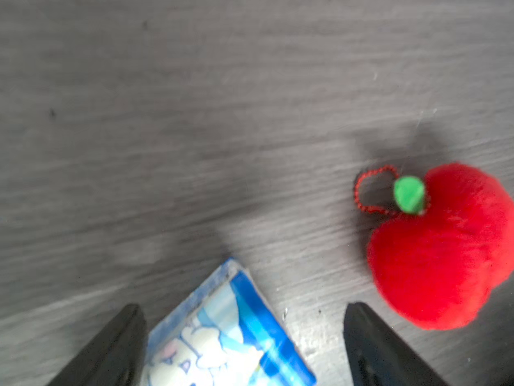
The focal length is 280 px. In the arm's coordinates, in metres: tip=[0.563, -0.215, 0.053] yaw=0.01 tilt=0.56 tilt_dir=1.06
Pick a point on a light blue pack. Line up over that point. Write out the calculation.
Light blue pack: pixel (222, 354)
Spot straight below the gripper: (237, 319)
Gap right in the picture ≈ -0.006 m
Gap up in the picture ≈ -0.010 m
Picture right, in the arm's axes = (cos(yaw), sin(yaw)) = (cos(0.01), sin(0.01)) = (1.000, 0.010)
Picture up, in the arm's axes = (-sin(yaw), cos(yaw)) = (-0.010, 1.000)
Move = gap right · picture right + gap up · picture up = -0.006 · (1.000, 0.010) + (-0.010) · (-0.010, 1.000) = (-0.006, -0.010) m
Goal = tip + move = (0.563, -0.215) + (-0.006, -0.010) = (0.557, -0.225) m
Distance to move = √((-0.006)² + (-0.010)²) = 0.012 m
Lined up before moving (within 0.02 m)? 0.012 < 0.02, so yes
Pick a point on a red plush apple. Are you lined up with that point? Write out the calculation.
Red plush apple: pixel (444, 246)
Spot straight below the gripper: (237, 319)
Gap right in the picture ≈ 0.088 m
Gap up in the picture ≈ 0.018 m
Picture right, in the arm's axes = (cos(yaw), sin(yaw)) = (cos(0.01), sin(0.01)) = (1.000, 0.010)
Picture up, in the arm's axes = (-sin(yaw), cos(yaw)) = (-0.010, 1.000)
Move = gap right · picture right + gap up · picture up = 0.088 · (1.000, 0.010) + 0.018 · (-0.010, 1.000) = (0.088, 0.019) m
Goal = tip + move = (0.563, -0.215) + (0.088, 0.019) = (0.651, -0.196) m
Distance to move = √(0.088² + 0.019²) = 0.090 m
Lined up (within 0.02 m)? 0.090 ≥ 0.02, so no
